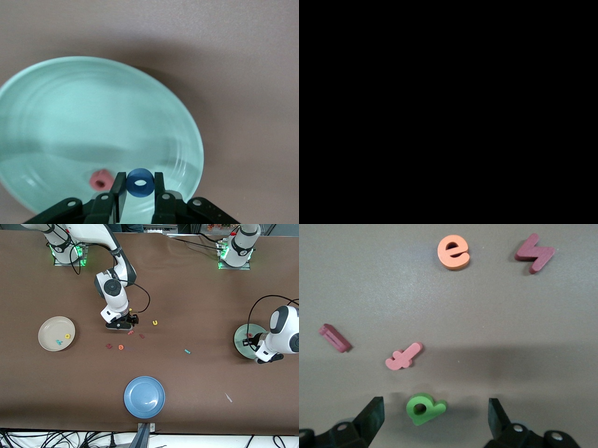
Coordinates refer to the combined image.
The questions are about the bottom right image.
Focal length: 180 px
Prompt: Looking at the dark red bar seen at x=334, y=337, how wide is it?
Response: The span of the dark red bar seen at x=334, y=337 from edge to edge is 1.1cm.

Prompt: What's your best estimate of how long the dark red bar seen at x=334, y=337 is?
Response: Measured end to end, the dark red bar seen at x=334, y=337 is approximately 3.0cm.

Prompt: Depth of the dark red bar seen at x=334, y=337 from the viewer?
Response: The dark red bar seen at x=334, y=337 is at a depth of 15.5cm.

